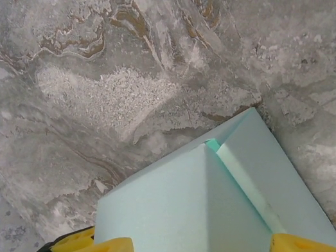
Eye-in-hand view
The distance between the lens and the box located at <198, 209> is 0.10 m.
